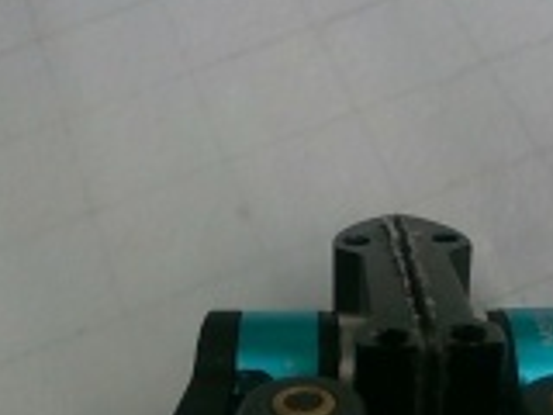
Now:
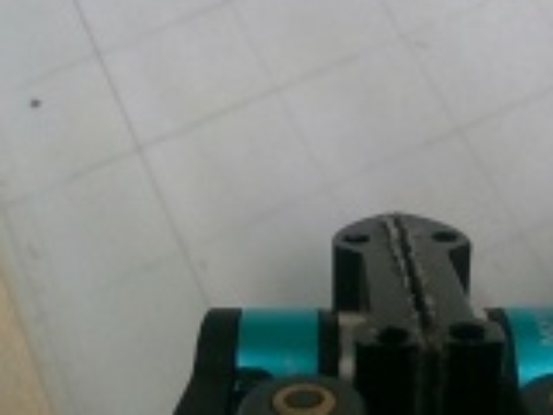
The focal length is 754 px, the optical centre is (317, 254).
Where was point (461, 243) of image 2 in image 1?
on the gripper
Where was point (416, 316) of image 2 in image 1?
on the gripper
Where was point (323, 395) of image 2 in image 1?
on the gripper
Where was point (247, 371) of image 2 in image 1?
on the gripper
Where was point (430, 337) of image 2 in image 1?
on the gripper
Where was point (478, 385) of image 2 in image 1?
on the gripper
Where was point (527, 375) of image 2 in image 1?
on the gripper
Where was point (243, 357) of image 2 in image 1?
on the gripper
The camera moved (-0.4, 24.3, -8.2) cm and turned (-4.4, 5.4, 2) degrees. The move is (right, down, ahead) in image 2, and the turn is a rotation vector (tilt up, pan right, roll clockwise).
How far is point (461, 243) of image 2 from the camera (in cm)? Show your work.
Same point in image 1: it moves with the camera, so can't triangulate
Estimated depth ≈ 8.8 cm
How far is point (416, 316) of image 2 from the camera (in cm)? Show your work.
Same point in image 1: it moves with the camera, so can't triangulate
Estimated depth ≈ 7.6 cm
